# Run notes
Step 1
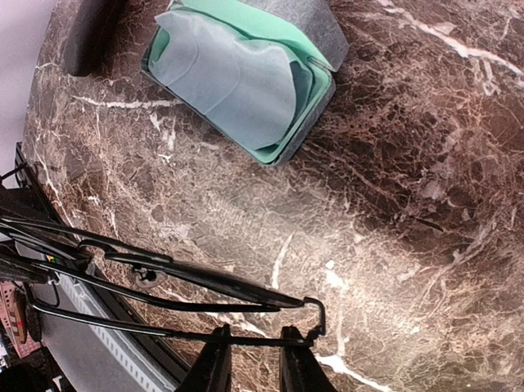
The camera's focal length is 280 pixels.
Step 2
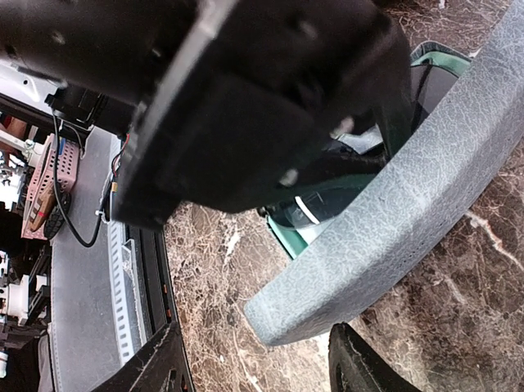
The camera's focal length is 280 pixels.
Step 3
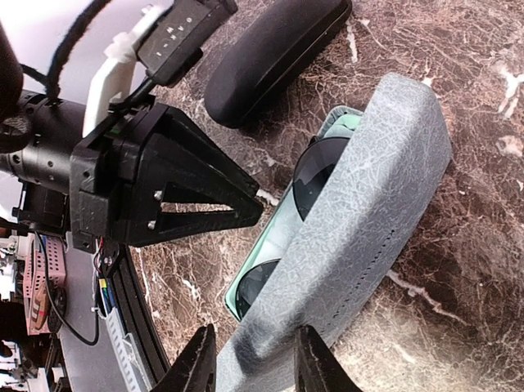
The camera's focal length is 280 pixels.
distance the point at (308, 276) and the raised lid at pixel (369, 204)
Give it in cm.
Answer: The Euclidean distance from the point at (308, 276) to the raised lid at pixel (369, 204) measures 3 centimetres.
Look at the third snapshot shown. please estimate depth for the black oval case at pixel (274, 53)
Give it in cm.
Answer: The range from the camera to the black oval case at pixel (274, 53) is 20 centimetres.
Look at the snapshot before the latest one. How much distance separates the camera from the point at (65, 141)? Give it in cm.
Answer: The point at (65, 141) sits 58 centimetres from the camera.
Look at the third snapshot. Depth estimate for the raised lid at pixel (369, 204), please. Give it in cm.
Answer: Along the camera's viewing axis, the raised lid at pixel (369, 204) is 8 centimetres out.
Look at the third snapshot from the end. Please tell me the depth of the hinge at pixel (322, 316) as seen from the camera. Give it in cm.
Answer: Looking through the camera, the hinge at pixel (322, 316) is about 17 centimetres away.
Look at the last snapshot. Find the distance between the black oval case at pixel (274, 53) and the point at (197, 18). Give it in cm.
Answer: A straight line from the black oval case at pixel (274, 53) to the point at (197, 18) would be 11 centimetres long.
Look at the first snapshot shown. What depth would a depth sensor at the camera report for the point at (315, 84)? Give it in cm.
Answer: The range from the camera to the point at (315, 84) is 15 centimetres.
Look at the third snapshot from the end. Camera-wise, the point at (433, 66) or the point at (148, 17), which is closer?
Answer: Comparing the point at (433, 66) and the point at (148, 17), the smaller distance from the camera belongs to the point at (433, 66).
